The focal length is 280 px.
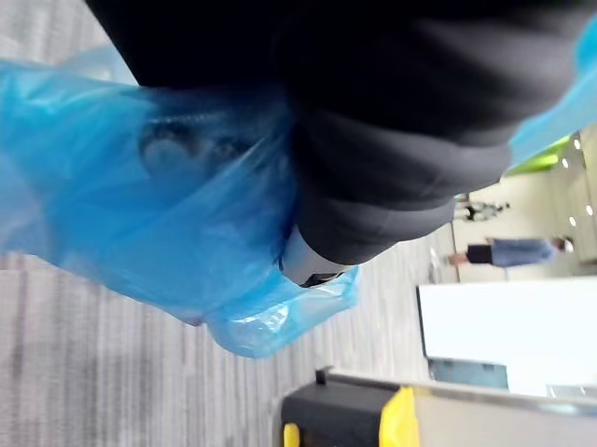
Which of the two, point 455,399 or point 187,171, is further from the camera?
point 455,399

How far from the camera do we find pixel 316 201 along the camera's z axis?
78 mm

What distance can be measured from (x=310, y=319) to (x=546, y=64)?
0.145 meters

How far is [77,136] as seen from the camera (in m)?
0.139

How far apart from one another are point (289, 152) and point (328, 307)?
0.350 ft

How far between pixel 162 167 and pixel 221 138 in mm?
30

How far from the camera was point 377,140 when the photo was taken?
62 mm

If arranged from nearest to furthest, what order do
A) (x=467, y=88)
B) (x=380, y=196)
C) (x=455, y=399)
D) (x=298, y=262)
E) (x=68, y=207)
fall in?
(x=467, y=88)
(x=380, y=196)
(x=298, y=262)
(x=68, y=207)
(x=455, y=399)

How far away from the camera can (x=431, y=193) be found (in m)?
0.072

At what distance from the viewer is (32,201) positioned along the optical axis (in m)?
0.164

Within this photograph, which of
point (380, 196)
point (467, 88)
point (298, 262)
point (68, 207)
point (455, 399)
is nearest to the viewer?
point (467, 88)

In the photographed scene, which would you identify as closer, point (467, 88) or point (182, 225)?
point (467, 88)

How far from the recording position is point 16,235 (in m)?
0.177

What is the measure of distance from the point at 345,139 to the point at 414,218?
0.039m

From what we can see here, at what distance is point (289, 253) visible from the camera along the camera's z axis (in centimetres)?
10.4

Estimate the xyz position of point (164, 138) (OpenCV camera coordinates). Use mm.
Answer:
(-49, -33, 99)

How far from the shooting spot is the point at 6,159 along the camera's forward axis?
0.157 m

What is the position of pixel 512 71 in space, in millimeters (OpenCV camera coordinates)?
(35, -27, 47)

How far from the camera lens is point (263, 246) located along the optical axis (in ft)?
0.395

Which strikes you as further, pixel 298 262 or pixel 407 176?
pixel 298 262

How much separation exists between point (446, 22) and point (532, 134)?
0.090 metres

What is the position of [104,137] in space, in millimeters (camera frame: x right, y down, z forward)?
(-86, -41, 121)

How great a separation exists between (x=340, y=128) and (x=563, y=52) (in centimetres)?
3.9
